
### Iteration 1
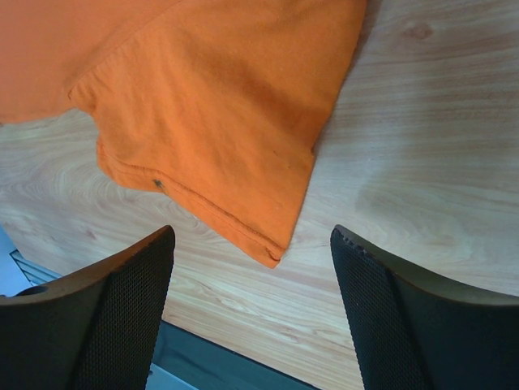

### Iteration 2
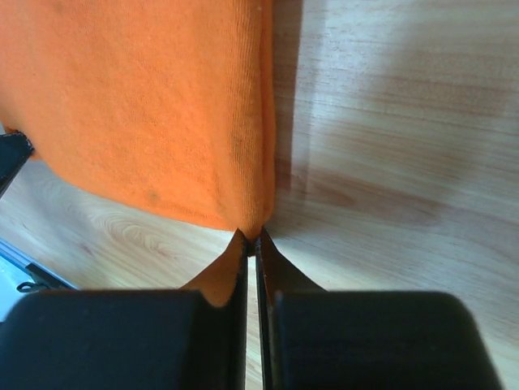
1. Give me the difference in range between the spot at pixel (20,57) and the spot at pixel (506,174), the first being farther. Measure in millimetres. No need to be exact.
About 74 millimeters.
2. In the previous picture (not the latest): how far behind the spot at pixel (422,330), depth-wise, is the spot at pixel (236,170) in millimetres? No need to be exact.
It's 119 millimeters farther away.
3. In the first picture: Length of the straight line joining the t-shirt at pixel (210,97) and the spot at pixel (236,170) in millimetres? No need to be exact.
Approximately 44 millimeters.
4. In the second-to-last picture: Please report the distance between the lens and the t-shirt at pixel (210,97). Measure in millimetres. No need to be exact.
173 millimeters from the camera.
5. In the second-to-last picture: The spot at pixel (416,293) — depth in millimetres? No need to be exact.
About 73 millimeters.
